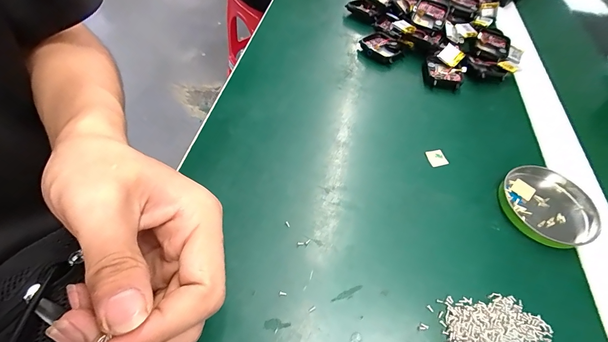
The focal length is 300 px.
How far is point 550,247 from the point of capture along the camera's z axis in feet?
0.697

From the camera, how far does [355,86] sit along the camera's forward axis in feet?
1.000

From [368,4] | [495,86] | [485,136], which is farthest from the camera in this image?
[368,4]

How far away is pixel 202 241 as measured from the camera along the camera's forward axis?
0.434 ft

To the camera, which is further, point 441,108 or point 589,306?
point 441,108

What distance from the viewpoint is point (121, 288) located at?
0.370 ft

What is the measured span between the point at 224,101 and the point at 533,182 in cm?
27.5

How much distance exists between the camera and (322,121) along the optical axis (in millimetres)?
274

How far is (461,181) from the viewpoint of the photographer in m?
0.243

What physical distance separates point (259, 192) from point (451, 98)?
21.8cm

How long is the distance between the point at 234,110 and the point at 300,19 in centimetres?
18.2

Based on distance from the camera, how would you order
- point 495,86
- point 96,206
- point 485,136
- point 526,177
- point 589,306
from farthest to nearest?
point 495,86
point 485,136
point 526,177
point 589,306
point 96,206

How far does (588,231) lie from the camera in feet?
0.709

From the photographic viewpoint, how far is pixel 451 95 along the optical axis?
0.997 feet

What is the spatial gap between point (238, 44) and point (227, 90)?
1.081 metres

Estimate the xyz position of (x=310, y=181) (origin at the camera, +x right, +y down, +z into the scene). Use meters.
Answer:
(0.005, 0.008, 0.231)

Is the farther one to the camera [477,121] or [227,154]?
[477,121]

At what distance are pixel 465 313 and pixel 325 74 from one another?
24.2 cm

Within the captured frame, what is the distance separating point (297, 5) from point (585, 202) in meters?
0.374

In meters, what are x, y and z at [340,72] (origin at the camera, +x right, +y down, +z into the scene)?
(0.038, -0.103, 0.313)

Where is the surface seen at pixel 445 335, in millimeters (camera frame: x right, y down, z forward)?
(82, 96, 174)

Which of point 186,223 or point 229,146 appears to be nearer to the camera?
point 186,223

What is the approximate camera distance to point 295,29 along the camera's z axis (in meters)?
0.364
